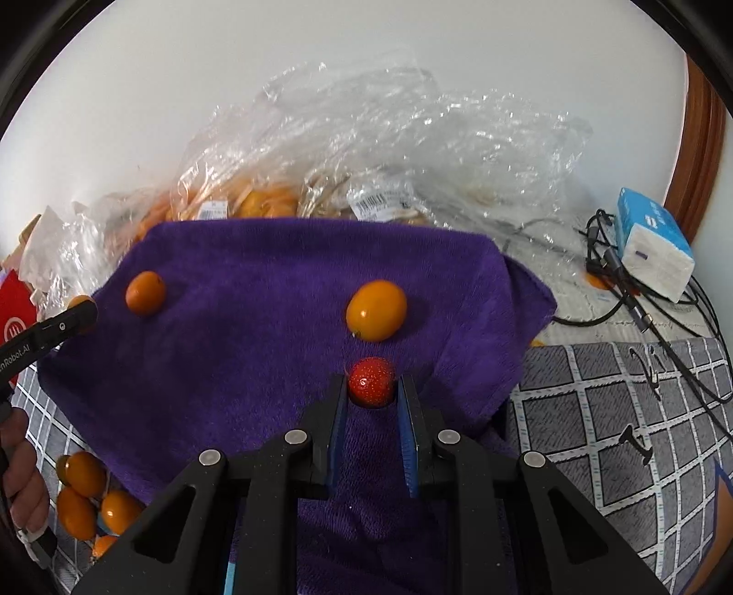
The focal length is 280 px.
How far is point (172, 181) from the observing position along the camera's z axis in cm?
32.8

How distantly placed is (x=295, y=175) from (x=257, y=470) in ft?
0.907

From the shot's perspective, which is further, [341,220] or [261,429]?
[341,220]

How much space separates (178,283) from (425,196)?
0.229 m

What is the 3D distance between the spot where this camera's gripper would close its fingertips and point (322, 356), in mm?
43

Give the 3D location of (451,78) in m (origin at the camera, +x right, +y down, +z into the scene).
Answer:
(0.086, -0.252, 0.219)

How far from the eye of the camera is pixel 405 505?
102mm

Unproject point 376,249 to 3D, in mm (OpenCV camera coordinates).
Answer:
(3, -43, 193)

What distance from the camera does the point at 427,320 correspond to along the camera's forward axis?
0.172 metres

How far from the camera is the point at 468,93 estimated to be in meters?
0.187

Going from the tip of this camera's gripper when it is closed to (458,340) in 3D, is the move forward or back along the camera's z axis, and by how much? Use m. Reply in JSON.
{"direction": "forward", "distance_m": 0.020}

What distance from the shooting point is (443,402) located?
0.123 meters

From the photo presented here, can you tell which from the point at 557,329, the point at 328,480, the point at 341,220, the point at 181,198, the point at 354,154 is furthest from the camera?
the point at 181,198

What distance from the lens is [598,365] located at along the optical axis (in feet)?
0.443

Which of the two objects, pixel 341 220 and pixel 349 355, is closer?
pixel 349 355

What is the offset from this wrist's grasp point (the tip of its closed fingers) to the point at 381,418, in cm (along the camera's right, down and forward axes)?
(0.3, 1.6, 0.3)

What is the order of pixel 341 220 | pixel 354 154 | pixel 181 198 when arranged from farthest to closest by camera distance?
pixel 181 198
pixel 354 154
pixel 341 220

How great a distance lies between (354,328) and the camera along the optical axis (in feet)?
0.509

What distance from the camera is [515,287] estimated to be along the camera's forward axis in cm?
17.2

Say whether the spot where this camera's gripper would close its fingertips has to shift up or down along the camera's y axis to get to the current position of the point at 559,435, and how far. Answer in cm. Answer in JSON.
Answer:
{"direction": "down", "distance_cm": 3.0}

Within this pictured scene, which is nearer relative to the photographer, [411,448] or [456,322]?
[411,448]

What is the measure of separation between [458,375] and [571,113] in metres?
0.341

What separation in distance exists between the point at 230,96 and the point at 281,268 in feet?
0.849

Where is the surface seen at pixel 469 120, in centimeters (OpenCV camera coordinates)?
(8.6, -16.8, 19.5)

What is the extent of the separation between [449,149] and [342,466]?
255 millimetres

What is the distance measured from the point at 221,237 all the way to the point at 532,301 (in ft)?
0.834

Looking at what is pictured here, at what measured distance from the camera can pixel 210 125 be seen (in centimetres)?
22.2
